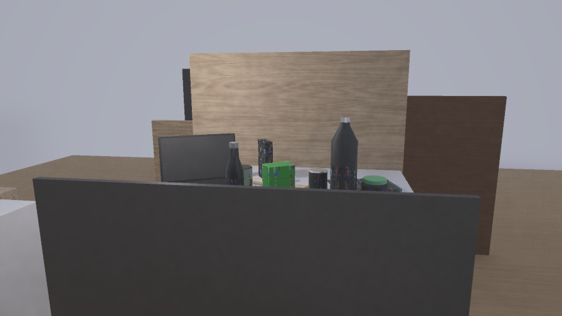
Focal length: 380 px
the laptop near (194,158) depth beyond the bottle near (344,157) (feet)	1.3
deeper object, the spot at pixel (342,170) vs the box near (264,153)	box near (264,153)
nearer item, the spot at pixel (266,160) vs the spot at pixel (340,163)	spot at pixel (340,163)
